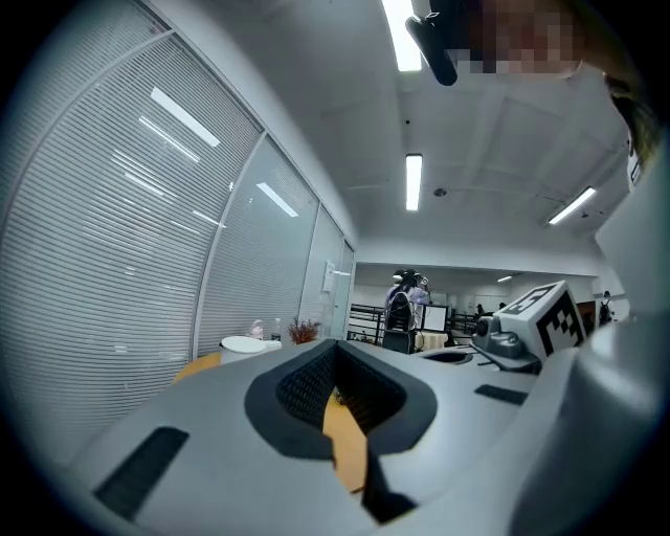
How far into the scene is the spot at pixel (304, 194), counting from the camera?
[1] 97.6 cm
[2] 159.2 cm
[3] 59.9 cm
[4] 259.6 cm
2
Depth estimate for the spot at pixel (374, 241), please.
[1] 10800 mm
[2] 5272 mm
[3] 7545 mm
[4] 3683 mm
4
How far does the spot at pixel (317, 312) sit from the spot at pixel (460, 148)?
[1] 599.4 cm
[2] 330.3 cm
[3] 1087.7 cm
2
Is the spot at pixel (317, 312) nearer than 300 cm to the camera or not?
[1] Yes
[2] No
1
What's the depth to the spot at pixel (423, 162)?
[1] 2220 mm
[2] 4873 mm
1
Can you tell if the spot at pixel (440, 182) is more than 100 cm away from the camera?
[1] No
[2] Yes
2
